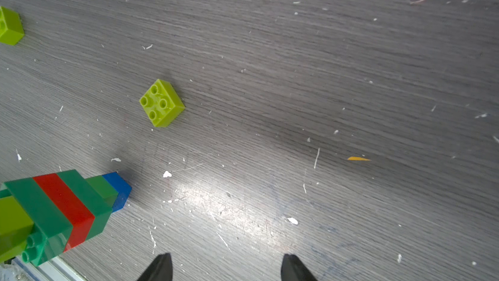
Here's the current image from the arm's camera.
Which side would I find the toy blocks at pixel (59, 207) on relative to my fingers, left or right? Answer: left
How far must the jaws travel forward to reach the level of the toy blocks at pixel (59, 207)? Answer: 71 millimetres
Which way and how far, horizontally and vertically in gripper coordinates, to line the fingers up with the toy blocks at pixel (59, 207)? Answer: left by 150 millimetres, down by 32 millimetres
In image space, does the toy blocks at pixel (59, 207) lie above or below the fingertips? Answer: above
